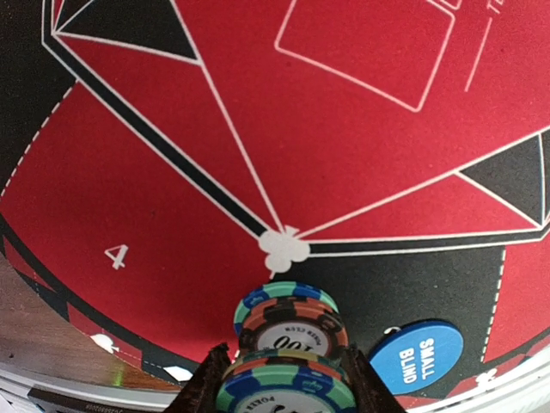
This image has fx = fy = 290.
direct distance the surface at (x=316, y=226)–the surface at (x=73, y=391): 21.3 cm
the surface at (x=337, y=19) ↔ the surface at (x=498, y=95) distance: 5.8 cm
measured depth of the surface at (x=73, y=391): 14.5 cm
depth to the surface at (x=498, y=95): 7.1 cm
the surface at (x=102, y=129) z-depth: 7.7 cm
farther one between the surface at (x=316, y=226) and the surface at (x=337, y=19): The surface at (x=316, y=226)
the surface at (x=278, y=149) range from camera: 8.1 cm
